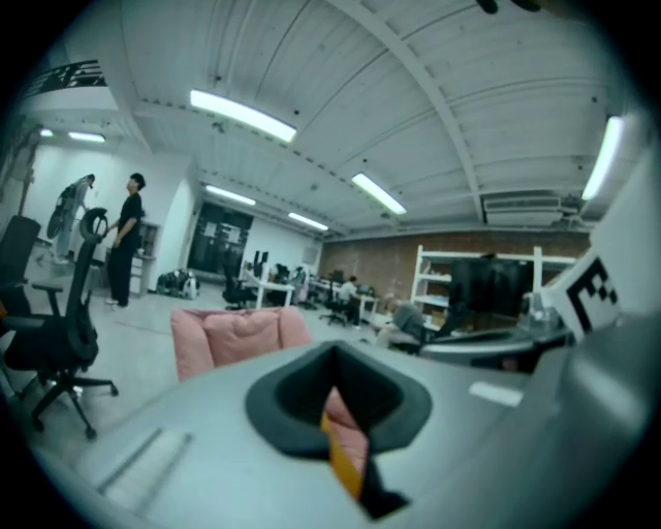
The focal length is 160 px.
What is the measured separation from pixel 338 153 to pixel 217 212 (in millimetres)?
4279

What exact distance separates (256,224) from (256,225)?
0.034m

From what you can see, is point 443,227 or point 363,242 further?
point 363,242

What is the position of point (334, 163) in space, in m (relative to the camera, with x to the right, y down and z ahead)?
(0.025, -1.639, 2.248)

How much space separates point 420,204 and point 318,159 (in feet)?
6.531

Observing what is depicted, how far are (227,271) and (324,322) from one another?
226.5 cm

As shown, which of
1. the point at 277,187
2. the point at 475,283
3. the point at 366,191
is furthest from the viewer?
the point at 277,187

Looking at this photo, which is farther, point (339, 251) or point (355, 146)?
point (339, 251)

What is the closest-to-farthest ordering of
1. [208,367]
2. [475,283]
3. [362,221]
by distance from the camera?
1. [208,367]
2. [475,283]
3. [362,221]

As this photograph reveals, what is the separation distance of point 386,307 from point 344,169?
226.9 cm

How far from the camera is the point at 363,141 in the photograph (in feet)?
5.496

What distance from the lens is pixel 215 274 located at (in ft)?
13.781

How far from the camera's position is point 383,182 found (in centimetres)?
245.0

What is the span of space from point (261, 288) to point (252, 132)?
2333 millimetres

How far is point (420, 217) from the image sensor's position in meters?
3.289

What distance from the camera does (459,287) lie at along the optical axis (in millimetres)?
2008

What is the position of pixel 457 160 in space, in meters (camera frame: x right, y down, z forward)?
(1.628, -1.371, 1.480)

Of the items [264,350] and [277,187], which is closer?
[264,350]

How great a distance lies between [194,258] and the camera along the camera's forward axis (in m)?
3.874

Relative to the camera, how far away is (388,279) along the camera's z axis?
12.421 feet

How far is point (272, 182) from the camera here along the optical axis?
123.86 inches

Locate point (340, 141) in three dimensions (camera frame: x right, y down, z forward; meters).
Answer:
(0.103, -1.664, 1.755)

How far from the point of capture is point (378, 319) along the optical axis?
140.98 inches
